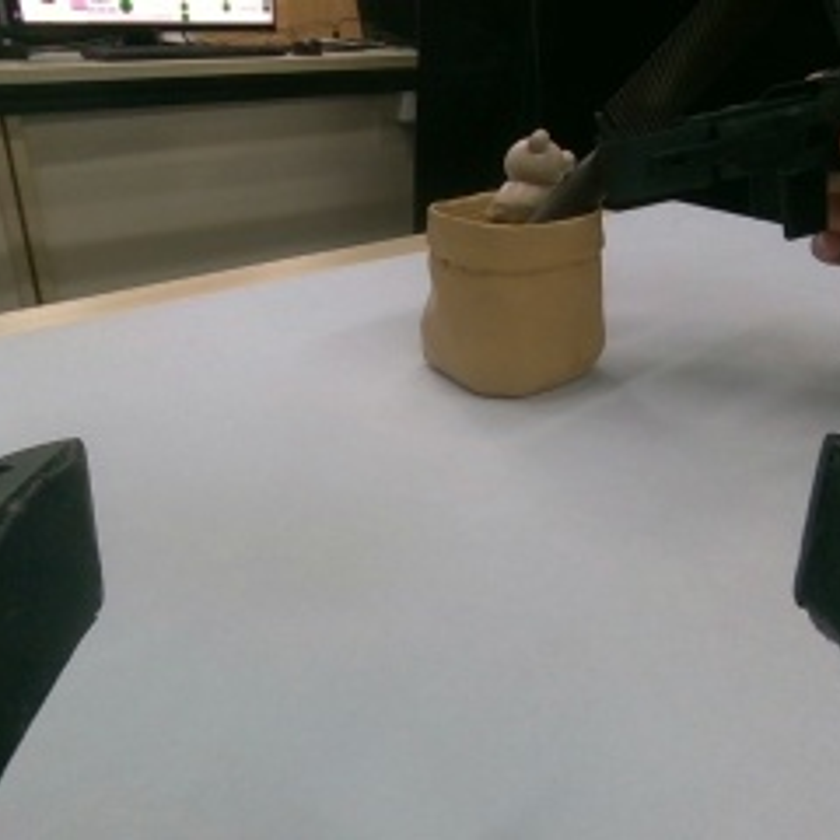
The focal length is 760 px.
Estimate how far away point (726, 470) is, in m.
0.287
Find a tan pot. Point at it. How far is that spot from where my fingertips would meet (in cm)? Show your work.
Where the fingertips would meet: pixel (437, 471), depth ≈ 11.4 cm
Tan pot: pixel (512, 316), depth ≈ 31.8 cm
Forward = object depth − fingertip depth = 31.8 − 11.4 = 20.4 cm
Right of the fingertips ≈ 4.9 cm
Down from the fingertips ≈ -5.1 cm
Straight-line distance = √(forward² + right² + down²) = √(20.4² + 4.9² + (-5.1)²) = 21.6 cm
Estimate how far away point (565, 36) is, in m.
1.367
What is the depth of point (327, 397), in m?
0.341
